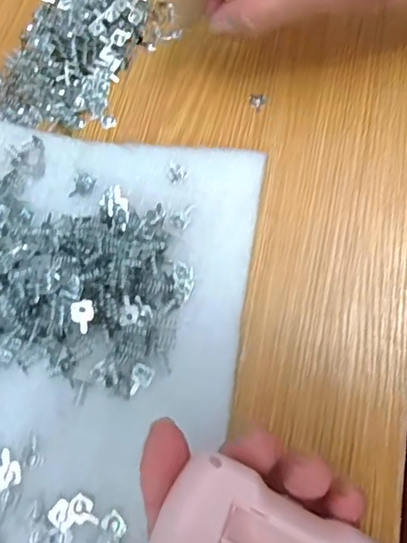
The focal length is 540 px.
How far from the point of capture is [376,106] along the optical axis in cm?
30.5

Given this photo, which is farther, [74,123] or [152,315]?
[74,123]

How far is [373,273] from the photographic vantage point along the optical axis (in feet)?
0.94

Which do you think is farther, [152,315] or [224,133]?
[224,133]

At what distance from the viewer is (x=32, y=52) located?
32.5 centimetres

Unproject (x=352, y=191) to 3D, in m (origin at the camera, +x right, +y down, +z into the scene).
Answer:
(0.081, -0.045, 0.294)

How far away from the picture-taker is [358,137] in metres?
0.30

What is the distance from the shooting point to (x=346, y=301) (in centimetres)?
28.6

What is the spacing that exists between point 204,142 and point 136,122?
0.147ft

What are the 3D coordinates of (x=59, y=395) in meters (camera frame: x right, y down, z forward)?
(-0.069, 0.056, 0.275)

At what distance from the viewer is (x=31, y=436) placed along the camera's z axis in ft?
0.90

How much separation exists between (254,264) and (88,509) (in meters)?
0.13

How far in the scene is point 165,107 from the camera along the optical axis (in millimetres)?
320

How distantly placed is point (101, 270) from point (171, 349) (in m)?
0.05

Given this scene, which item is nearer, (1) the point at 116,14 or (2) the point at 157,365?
(2) the point at 157,365

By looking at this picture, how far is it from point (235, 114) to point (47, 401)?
184 mm

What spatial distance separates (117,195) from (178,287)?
2.49 inches

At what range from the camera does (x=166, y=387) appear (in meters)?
0.27

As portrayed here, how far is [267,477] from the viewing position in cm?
22.8

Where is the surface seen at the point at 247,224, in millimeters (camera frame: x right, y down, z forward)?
(23, -27, 290)

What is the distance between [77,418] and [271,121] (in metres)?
0.19
